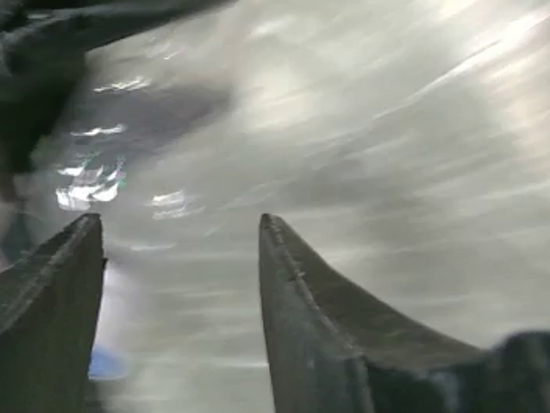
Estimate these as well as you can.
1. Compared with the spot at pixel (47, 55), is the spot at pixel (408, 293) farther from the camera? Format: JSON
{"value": true}
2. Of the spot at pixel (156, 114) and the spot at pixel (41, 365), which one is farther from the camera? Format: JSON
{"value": "spot at pixel (156, 114)"}
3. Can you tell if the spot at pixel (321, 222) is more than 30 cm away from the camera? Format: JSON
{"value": true}
